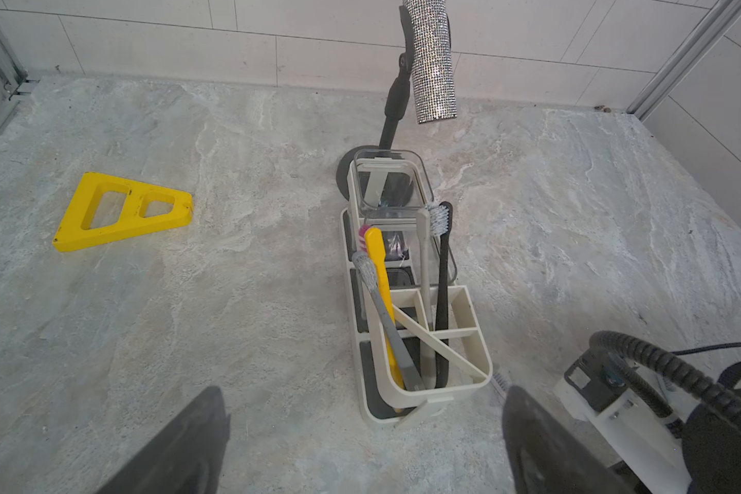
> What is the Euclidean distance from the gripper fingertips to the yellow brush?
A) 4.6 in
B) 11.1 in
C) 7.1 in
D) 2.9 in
C) 7.1 in
